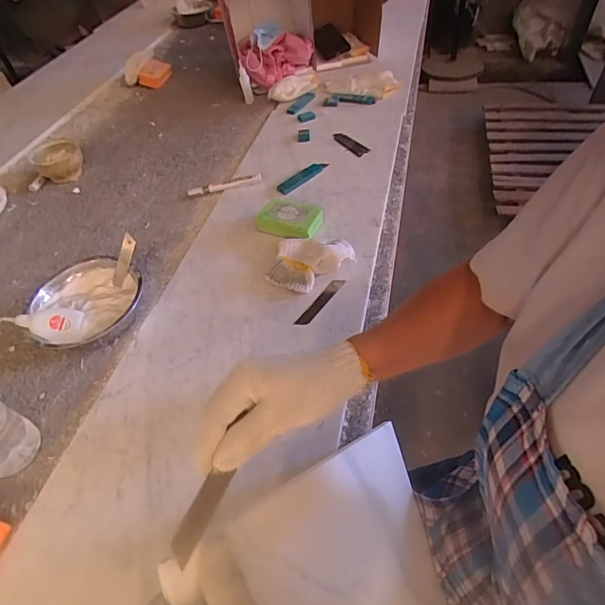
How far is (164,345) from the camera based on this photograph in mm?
558

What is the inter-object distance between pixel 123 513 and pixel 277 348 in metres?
0.243

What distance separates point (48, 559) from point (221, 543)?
0.772 ft

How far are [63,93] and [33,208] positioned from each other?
0.573 metres

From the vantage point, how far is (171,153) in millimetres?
898

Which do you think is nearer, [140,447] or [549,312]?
[549,312]

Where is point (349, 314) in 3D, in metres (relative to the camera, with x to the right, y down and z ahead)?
(0.064, 0.016, 0.569)

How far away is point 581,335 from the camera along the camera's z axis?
0.226 m

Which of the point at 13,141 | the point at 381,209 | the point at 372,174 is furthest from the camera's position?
the point at 13,141

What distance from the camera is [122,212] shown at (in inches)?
30.13

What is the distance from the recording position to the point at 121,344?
0.575 meters

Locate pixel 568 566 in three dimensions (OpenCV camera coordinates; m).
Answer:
(0.129, 0.127, 0.201)

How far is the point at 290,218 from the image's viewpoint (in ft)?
2.184

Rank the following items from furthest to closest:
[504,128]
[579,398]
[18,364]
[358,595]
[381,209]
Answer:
[504,128] → [381,209] → [18,364] → [358,595] → [579,398]

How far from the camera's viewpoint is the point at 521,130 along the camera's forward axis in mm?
2130

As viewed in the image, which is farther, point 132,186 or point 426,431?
point 426,431

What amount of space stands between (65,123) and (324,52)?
2.212ft

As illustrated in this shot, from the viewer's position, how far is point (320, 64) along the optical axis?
3.527 feet

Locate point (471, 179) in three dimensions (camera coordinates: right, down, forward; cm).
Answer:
(83.7, -60.8, 206.5)

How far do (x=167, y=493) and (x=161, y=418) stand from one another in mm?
86

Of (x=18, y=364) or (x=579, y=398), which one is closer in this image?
(x=579, y=398)

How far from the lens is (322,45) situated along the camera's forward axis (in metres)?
1.073

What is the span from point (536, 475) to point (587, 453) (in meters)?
0.033
